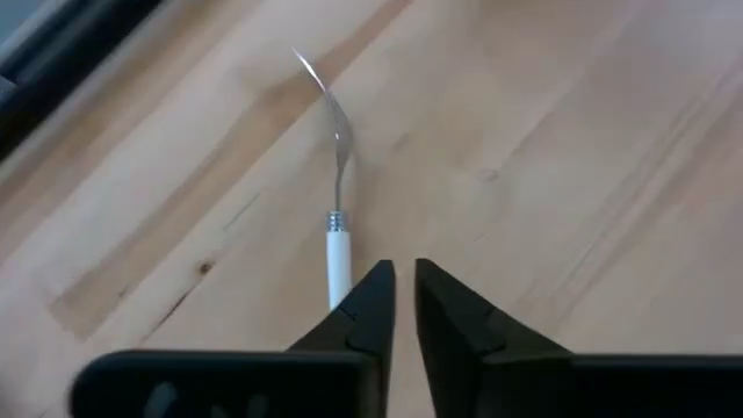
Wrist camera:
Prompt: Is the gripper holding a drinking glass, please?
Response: No, it isn't.

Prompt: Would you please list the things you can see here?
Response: There is a white-handled metal utensil that looks like a fork, a wooden surface, black gripper jaws, and a dark object at the upper left corner.

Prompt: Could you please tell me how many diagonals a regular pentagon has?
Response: A regular pentagon has five diagonals.

Prompt: Hey, is the white-handled fork at (338, 197) within 20 cm of your fingertips right now? Write 1 for yes and 0 for no.
Response: 1

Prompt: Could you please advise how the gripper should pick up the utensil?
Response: Close the jaws gently around its handle and lift it slowly so it doesn't twist or slip.

